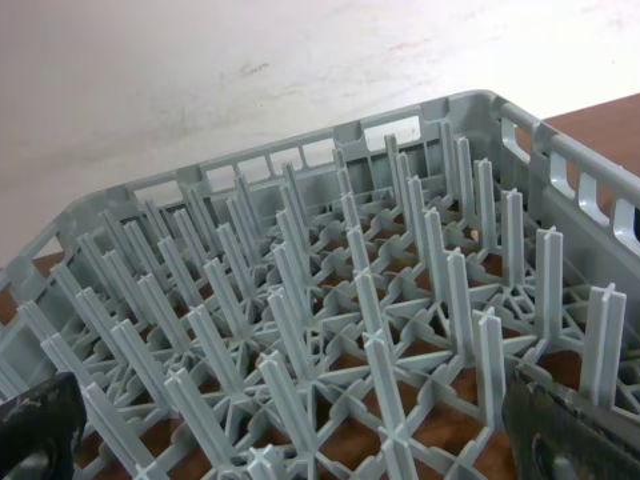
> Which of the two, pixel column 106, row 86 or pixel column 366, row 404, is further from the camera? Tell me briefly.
Farther: pixel column 106, row 86
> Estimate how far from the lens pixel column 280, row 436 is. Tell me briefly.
Maybe 27.0 cm.
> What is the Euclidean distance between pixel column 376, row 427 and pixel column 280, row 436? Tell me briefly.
About 6.1 cm, straight-line.
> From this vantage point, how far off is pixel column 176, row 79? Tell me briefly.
It's 55.4 cm away.
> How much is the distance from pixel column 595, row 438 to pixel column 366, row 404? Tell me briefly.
About 22.4 cm, straight-line.
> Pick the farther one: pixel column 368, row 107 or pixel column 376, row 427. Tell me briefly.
That would be pixel column 368, row 107.
